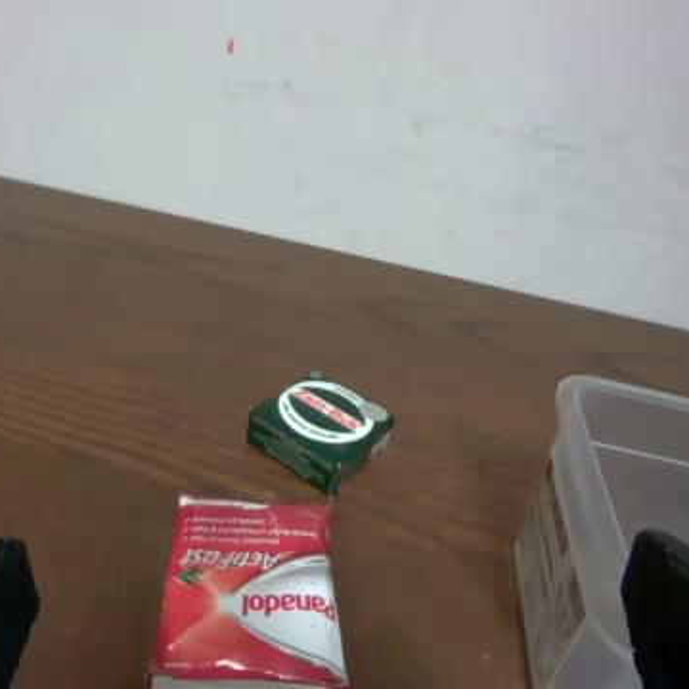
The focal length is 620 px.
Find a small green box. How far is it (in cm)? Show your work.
Pixel: (316, 427)
Edges: (274, 398), (367, 459)
Apparent size = sqrt((367 - 274)^2 + (459 - 398)^2) = 111 px
Actual size: about 6.2 cm
Distance from the camera = focal length * actual size / apparent size = 620 * 6.2 / 111 = 34.6 cm
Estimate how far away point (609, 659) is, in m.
0.21
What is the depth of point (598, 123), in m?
0.52
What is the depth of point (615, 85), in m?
0.51
